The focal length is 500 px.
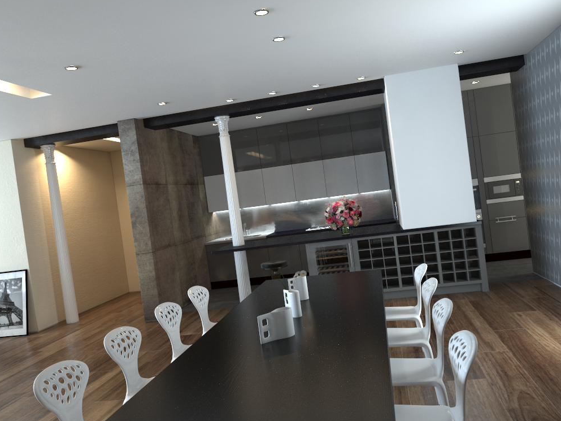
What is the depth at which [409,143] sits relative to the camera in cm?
662

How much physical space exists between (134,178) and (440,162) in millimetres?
4306

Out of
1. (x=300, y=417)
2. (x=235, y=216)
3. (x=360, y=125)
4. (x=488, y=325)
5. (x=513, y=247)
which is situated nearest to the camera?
(x=300, y=417)

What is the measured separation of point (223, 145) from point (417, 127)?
2823mm

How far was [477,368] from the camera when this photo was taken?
4023 millimetres

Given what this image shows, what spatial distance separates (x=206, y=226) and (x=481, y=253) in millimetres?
5203

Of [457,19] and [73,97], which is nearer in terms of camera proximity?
[457,19]

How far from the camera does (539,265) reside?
23.1 feet

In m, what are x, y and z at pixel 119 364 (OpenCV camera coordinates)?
(-1.03, 0.99, 3.22)

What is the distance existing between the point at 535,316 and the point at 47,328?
694cm

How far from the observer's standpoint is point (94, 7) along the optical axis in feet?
11.0

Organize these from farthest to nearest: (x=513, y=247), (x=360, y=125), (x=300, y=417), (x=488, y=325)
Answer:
1. (x=360, y=125)
2. (x=513, y=247)
3. (x=488, y=325)
4. (x=300, y=417)

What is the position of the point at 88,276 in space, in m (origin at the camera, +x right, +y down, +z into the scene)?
(-3.54, 1.22, 9.25)

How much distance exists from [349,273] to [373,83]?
3.13 m

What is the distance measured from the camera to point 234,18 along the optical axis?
12.8 feet

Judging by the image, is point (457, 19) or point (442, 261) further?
point (442, 261)

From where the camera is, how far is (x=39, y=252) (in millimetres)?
8005

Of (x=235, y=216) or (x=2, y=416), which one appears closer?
(x=2, y=416)

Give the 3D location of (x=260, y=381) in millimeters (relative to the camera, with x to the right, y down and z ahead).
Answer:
(-94, 795, 2327)

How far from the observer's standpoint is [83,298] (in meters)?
9.02

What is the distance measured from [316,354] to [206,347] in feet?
2.47

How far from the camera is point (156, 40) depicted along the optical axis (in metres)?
4.18

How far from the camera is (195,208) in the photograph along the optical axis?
930 cm
